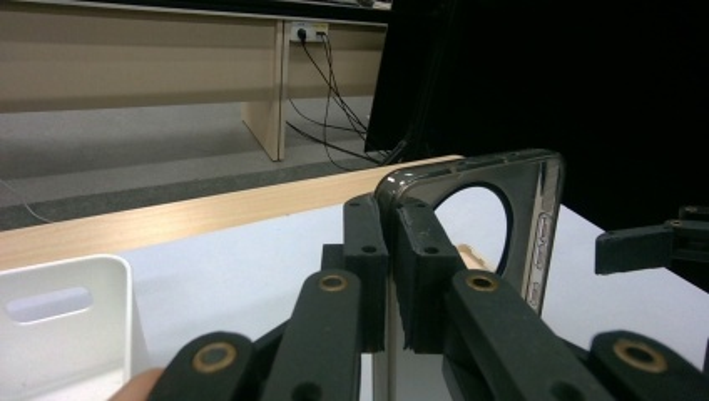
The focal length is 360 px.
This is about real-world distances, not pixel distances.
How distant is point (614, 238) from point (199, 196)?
5.176ft

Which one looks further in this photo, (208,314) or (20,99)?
(20,99)

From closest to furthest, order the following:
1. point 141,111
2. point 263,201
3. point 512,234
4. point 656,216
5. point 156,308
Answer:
point 512,234, point 156,308, point 263,201, point 656,216, point 141,111

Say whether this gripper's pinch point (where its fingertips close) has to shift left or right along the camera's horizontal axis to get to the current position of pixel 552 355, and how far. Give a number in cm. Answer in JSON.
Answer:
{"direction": "right", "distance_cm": 1.9}

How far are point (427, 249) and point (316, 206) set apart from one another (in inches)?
16.65

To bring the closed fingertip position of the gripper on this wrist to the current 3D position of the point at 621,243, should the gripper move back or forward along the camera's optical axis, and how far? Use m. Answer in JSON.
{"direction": "forward", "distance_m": 0.088}

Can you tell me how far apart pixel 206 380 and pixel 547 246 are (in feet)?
0.538

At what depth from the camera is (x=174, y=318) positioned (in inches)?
11.86

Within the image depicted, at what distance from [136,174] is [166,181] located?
5.75 inches

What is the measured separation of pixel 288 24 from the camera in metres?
1.496

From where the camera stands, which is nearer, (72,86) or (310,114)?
(72,86)

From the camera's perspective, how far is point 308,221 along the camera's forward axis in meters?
0.435

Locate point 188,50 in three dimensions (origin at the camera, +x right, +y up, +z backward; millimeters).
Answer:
(-650, 588, -1413)

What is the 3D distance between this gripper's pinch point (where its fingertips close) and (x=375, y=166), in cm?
183.4

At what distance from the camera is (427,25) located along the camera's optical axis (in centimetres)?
133.4

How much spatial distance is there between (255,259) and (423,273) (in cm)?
31.8

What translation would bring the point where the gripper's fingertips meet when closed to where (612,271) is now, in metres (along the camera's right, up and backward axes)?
(0.141, -0.034, -0.095)

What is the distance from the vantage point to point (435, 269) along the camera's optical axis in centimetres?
7.8

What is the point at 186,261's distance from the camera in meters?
0.355

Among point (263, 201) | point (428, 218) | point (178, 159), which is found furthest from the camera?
point (178, 159)

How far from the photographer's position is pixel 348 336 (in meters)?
0.057

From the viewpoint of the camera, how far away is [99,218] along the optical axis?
41.9 cm

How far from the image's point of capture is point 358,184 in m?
0.561

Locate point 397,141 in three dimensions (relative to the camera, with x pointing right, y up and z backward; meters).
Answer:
(0.195, 0.270, -1.643)

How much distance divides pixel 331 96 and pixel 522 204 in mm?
1698

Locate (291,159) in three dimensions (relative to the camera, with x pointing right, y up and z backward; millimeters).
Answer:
(-329, 219, -1926)

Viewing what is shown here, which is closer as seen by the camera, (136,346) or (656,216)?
(136,346)
